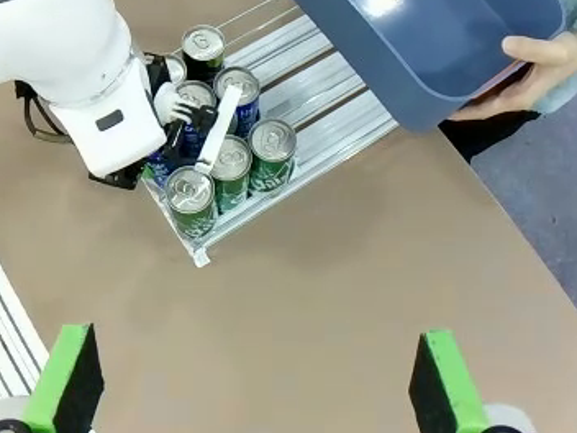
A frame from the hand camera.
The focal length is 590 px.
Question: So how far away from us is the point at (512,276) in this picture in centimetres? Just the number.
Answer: 74.9

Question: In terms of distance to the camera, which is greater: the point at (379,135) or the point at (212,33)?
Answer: point at (379,135)

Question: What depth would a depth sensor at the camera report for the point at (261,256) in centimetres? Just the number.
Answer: 72.9

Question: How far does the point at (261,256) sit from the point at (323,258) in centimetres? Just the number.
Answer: 7.7

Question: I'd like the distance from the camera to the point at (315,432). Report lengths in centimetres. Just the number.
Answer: 67.5

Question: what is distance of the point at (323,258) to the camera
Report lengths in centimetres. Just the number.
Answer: 73.5

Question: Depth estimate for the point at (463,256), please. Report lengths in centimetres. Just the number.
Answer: 75.0

